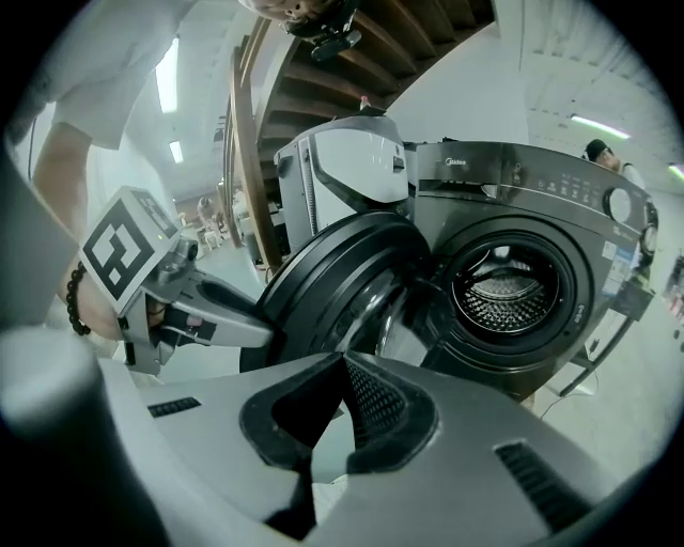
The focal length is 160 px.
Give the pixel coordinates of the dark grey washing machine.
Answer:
[513, 215]

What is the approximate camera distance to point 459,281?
394 mm

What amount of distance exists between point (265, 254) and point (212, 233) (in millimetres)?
2767

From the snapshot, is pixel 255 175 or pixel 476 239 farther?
pixel 255 175

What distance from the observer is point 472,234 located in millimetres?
322

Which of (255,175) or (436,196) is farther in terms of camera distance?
(255,175)

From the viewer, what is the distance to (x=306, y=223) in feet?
2.701

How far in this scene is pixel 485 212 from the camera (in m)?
0.280

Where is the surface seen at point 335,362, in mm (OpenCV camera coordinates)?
(-6, 57, 94)

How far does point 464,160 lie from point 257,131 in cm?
153.9

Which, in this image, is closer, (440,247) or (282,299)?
(282,299)

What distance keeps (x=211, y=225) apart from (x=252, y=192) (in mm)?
2814

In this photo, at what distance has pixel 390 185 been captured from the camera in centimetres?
65.4

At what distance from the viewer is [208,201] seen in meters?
2.751

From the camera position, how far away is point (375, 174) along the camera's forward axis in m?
0.602

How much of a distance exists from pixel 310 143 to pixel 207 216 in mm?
3677

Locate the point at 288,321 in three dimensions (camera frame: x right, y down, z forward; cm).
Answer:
(-5.7, 5.0, 15.7)

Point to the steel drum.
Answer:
(512, 292)

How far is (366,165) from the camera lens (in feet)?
1.888
